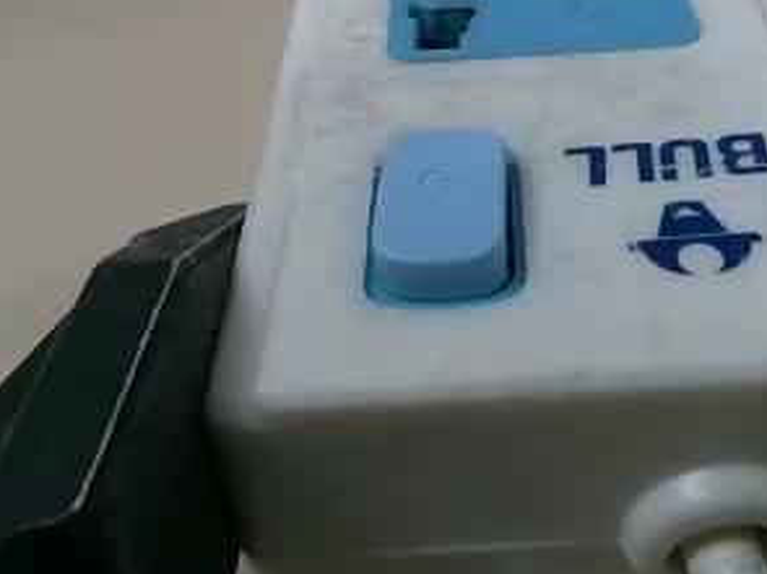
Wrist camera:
Question: For a two-finger grasp, how wide is the blue switch, in inches? Digits only.
Answer: 0.4

Question: How far does the power strip at column 586, row 305 sit from the blue switch at column 443, row 219, in inches? Digits only.
Answer: 0.5

